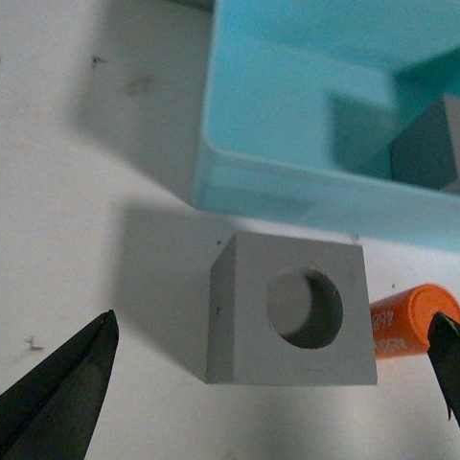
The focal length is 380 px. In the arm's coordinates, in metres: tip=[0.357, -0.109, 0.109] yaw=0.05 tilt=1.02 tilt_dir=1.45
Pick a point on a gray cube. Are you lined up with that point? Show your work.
Gray cube: at (265, 340)
Going straight down, the gripper lands at: (162, 386)
Offset right in the image ~ 0.043 m
Offset up in the image ~ 0.018 m
Image right, in the arm's axes = (cos(yaw), sin(yaw)) = (cos(0.05), sin(0.05)) = (0.999, 0.050)
Image up, in the arm's axes = (-sin(yaw), cos(yaw)) = (-0.050, 0.999)
Move = offset right * image right + offset up * image up = 0.043 * (0.999, 0.050) + 0.018 * (-0.050, 0.999) = (0.042, 0.020) m
Target = tip + move = (0.357, -0.109) + (0.042, 0.020) = (0.399, -0.089) m
Length of the move = sqrt(0.042**2 + 0.020**2) = 0.047 m
Lined up (within 0.02 m)? 0.047 >= 0.02, so no
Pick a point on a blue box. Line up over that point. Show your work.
Blue box: at (317, 81)
Going straight down, the gripper lands at: (162, 386)
Offset right in the image ~ 0.134 m
Offset up in the image ~ 0.315 m
Image right, in the arm's axes = (cos(yaw), sin(yaw)) = (cos(0.05), sin(0.05)) = (0.999, 0.050)
Image up, in the arm's axes = (-sin(yaw), cos(yaw)) = (-0.050, 0.999)
Move = offset right * image right + offset up * image up = 0.134 * (0.999, 0.050) + 0.315 * (-0.050, 0.999) = (0.118, 0.321) m
Target = tip + move = (0.357, -0.109) + (0.118, 0.321) = (0.475, 0.212) m
Length of the move = sqrt(0.118**2 + 0.321**2) = 0.342 m
Lined up already (within 0.02 m)? 0.342 >= 0.02, so no
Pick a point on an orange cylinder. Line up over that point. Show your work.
Orange cylinder: at (402, 316)
Going straight down, the gripper lands at: (162, 386)
Offset right in the image ~ 0.142 m
Offset up in the image ~ 0.042 m
Image right, in the arm's axes = (cos(yaw), sin(yaw)) = (cos(0.05), sin(0.05)) = (0.999, 0.050)
Image up, in the arm's axes = (-sin(yaw), cos(yaw)) = (-0.050, 0.999)
Move = offset right * image right + offset up * image up = 0.142 * (0.999, 0.050) + 0.042 * (-0.050, 0.999) = (0.140, 0.049) m
Target = tip + move = (0.357, -0.109) + (0.140, 0.049) = (0.497, -0.060) m
Length of the move = sqrt(0.140**2 + 0.049**2) = 0.148 m
Lined up already (within 0.02 m)? 0.148 >= 0.02, so no
